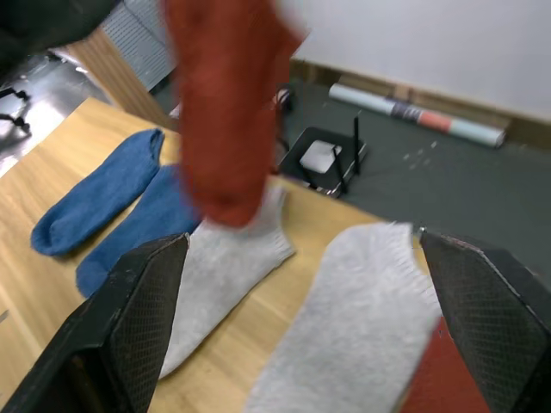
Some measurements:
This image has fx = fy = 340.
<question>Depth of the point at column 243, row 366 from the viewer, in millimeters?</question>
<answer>It's roughly 244 millimeters from the lens.</answer>
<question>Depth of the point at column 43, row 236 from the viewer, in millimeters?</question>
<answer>It's roughly 372 millimeters from the lens.</answer>
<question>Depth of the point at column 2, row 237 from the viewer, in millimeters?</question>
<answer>It's roughly 411 millimeters from the lens.</answer>
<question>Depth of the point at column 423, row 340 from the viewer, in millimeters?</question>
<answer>It's roughly 217 millimeters from the lens.</answer>
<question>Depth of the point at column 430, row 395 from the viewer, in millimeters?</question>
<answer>It's roughly 197 millimeters from the lens.</answer>
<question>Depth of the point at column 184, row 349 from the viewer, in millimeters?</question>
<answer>It's roughly 258 millimeters from the lens.</answer>
